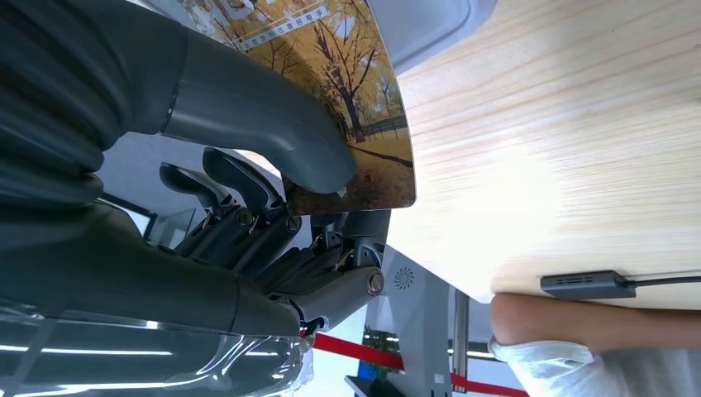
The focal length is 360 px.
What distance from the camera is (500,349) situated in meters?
0.44

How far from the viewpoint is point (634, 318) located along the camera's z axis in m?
0.43

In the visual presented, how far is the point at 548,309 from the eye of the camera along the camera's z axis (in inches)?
17.17

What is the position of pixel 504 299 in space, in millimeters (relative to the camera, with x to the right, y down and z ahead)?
(203, 126, 463)

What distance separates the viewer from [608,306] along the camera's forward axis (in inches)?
17.23

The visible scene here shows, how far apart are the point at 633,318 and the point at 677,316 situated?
0.05 m

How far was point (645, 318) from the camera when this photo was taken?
43.1 cm

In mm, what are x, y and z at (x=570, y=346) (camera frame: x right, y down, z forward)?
(259, 167, 412)

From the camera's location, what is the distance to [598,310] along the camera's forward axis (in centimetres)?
43.5

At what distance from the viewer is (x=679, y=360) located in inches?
17.21

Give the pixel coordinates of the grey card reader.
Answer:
(422, 26)

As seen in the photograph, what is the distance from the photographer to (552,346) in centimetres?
41.4
